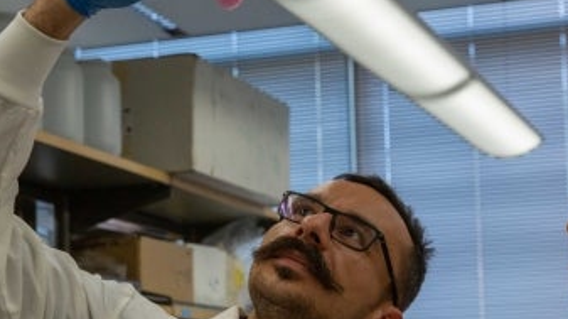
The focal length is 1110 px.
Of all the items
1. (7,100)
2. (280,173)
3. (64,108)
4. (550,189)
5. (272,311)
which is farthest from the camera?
(550,189)

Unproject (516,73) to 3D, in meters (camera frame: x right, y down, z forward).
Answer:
(1.08, -0.40, 5.11)

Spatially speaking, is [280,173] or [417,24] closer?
[417,24]

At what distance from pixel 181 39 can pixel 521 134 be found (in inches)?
74.8

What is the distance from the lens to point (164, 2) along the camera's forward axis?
479 cm

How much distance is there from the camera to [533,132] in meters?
4.23

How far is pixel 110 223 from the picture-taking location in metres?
3.53

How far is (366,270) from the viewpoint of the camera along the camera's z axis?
1933 millimetres

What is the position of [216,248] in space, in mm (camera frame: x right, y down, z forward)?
(-217, 288, 3566)

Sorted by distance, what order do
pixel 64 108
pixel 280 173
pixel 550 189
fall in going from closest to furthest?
pixel 64 108 → pixel 280 173 → pixel 550 189

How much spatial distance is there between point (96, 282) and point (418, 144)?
3.71m

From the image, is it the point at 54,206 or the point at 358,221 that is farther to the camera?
the point at 54,206

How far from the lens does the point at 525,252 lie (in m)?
4.94

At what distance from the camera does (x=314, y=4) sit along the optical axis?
287cm

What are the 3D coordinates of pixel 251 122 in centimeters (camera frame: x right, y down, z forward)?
(-10, -12, 354)

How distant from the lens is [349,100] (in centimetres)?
532

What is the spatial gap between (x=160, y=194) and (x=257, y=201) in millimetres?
531

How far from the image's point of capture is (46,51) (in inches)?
50.2

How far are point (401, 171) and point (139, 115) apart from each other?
2184mm

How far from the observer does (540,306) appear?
4874 mm

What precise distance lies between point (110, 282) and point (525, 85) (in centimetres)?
374

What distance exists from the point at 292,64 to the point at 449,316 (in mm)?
1444

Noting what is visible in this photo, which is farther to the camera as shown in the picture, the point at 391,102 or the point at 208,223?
the point at 391,102
